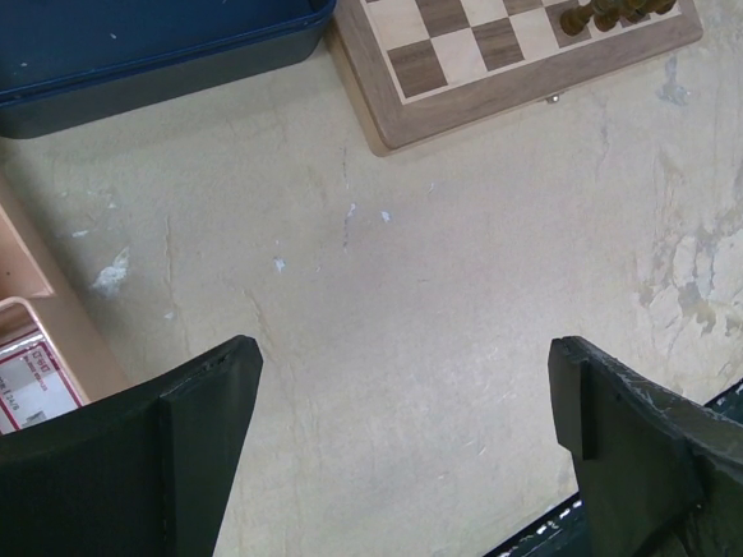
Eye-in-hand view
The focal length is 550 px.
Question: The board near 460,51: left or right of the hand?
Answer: right

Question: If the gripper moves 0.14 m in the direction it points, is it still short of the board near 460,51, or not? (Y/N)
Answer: Y.

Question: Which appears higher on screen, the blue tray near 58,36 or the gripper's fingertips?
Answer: The blue tray near 58,36.

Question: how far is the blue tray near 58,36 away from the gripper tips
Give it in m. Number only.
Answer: 0.267

